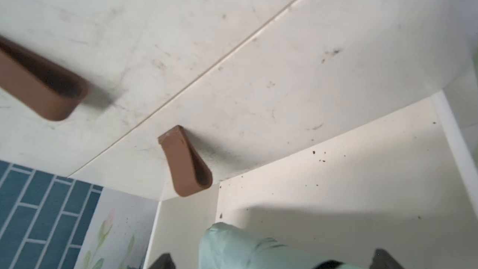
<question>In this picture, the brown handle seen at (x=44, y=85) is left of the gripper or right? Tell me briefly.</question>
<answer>I'm going with left.</answer>
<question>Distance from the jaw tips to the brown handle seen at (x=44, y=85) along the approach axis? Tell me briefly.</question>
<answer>Approximately 2.3 cm.</answer>
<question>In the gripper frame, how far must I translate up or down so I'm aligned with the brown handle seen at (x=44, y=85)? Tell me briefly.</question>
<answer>You'd move 5.7 cm up.</answer>
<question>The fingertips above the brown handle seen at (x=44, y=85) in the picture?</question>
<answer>No.</answer>
